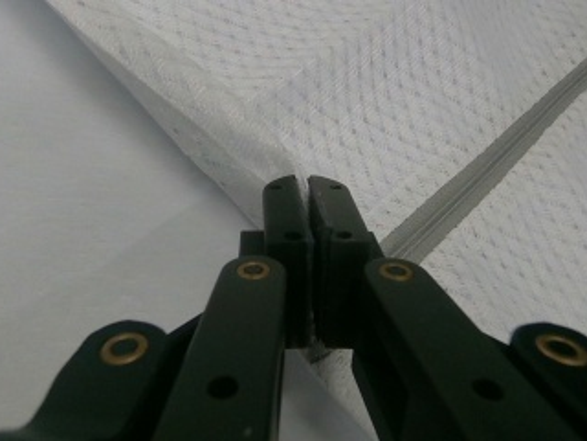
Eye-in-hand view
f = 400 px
measured depth of point x=395, y=326 (centimetres): 6.4
measured depth of point x=437, y=278 (centimetres): 12.4
measured depth of point x=314, y=206 (centimetres): 9.7
measured depth of point x=503, y=215 (centimetres): 15.1
measured depth of point x=217, y=248 (centimetres): 11.5
measured depth of point x=400, y=144 (centimetres): 14.8
point x=509, y=269 observed depth (centimetres): 14.3
